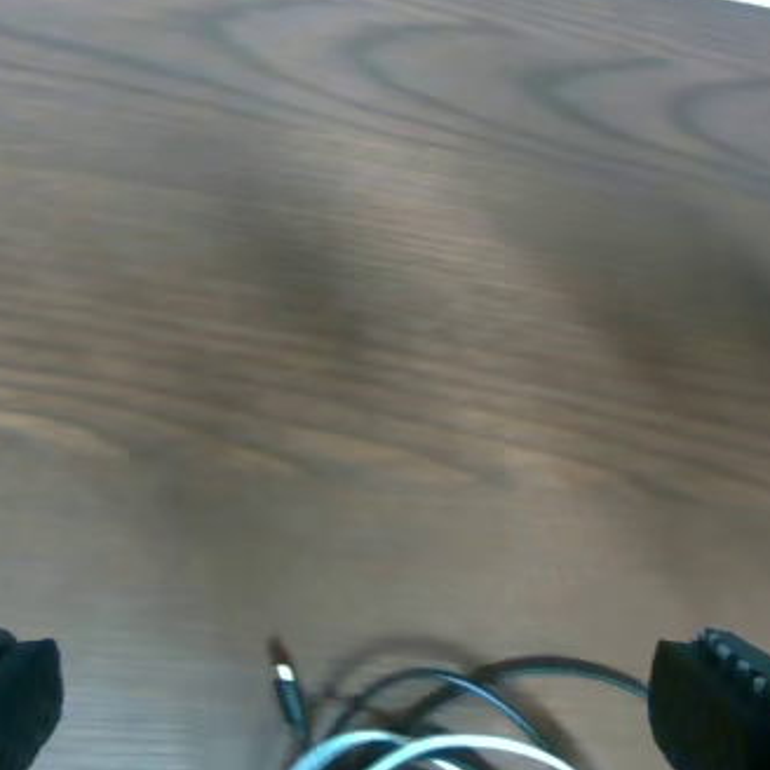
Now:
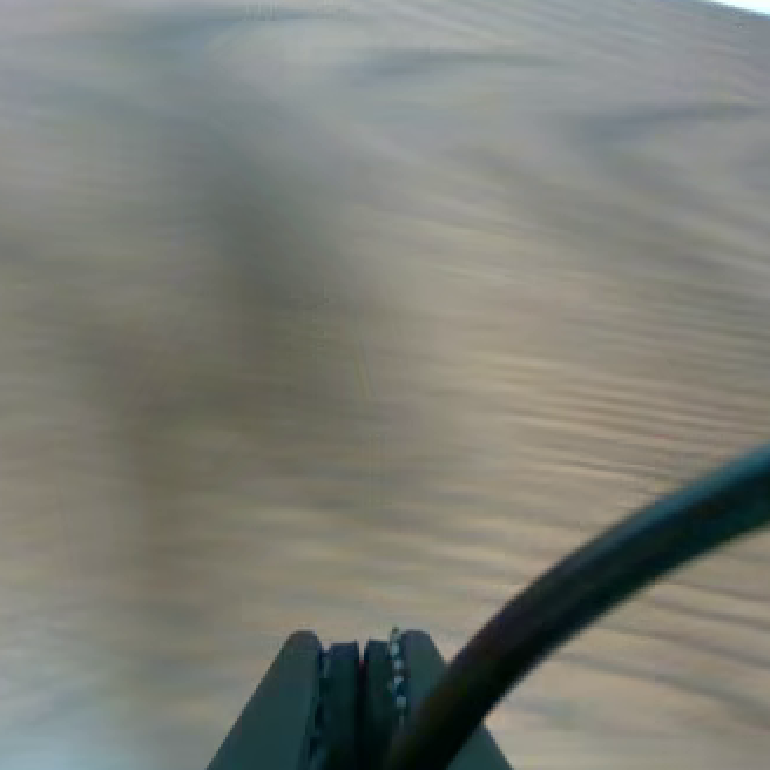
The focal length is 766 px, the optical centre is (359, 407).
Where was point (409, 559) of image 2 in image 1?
[384, 372]
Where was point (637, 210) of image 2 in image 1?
[562, 134]
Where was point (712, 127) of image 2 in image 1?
[626, 72]
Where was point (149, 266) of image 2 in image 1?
[195, 176]
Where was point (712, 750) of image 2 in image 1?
[612, 508]
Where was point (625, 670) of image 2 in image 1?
[546, 452]
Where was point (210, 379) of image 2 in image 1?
[240, 251]
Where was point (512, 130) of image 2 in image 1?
[464, 78]
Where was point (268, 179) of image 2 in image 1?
[279, 116]
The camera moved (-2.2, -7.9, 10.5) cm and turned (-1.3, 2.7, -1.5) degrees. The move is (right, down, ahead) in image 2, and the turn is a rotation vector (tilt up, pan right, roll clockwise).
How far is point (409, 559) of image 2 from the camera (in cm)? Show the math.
Match in image 1: (384, 372)
Lens distortion: small
Corrected for the turn = (384, 372) rotated by (1.3, -2.7, 1.5) degrees = (349, 355)
Parallax in y = 355 - 559 = -204 px
Pixels from centre = 355 - 407 = -52 px
Depth = (focal length * move down - pixels from centre * move ahead) / parallax = (766 * (-7.9) - (-52) * 10.5) / (-204) = (-6051.4 - (-546)) / (-204) = -5505.4 / (-204) = 27.0 cm
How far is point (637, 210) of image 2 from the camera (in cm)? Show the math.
Match in image 1: (562, 134)
Lens distortion: small
Corrected for the turn = (562, 134) rotated by (1.3, -2.7, 1.5) degrees = (533, 122)
Parallax in x = 533 - 637 = -104 px
Pixels from centre = 533 - 359 = 174 px
Depth = (focal length * move right - pixels from centre * move ahead) / parallax = (766 * (-2.2) - 174 * 10.5) / (-104) = (-1685.2 - 1827) / (-104) = -3512.2 / (-104) = 33.8 cm
